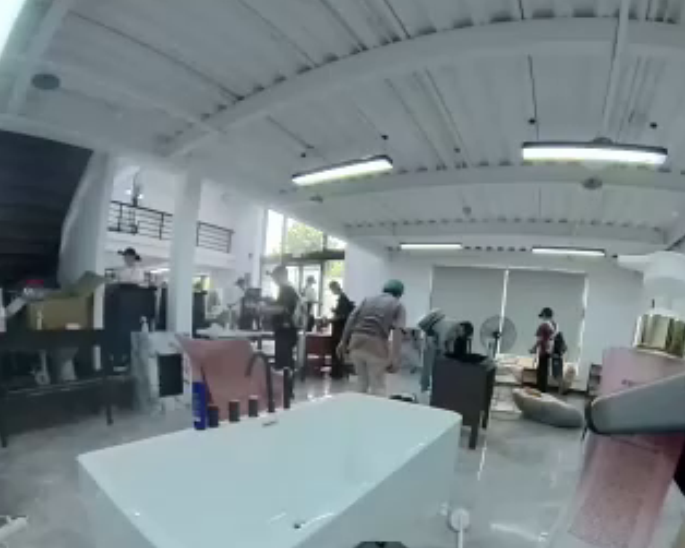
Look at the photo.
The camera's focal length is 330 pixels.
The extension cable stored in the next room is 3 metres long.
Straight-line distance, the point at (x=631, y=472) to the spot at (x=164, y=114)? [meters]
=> ~4.07 m
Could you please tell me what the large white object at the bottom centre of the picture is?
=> It is a white bathtub.
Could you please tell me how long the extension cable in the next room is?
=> 3 metres long.
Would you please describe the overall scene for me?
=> This is a bright, spacious indoor area with a white ribbed ceiling, long strip lights and a shiny grey floor. Several people are standing or bending over among furniture and other items, and there is an upper level with a railing on the left.
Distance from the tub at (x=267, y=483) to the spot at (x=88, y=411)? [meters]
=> ~2.70 m
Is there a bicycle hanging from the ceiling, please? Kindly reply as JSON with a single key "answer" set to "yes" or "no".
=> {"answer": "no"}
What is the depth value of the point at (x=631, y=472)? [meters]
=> ~0.13 m
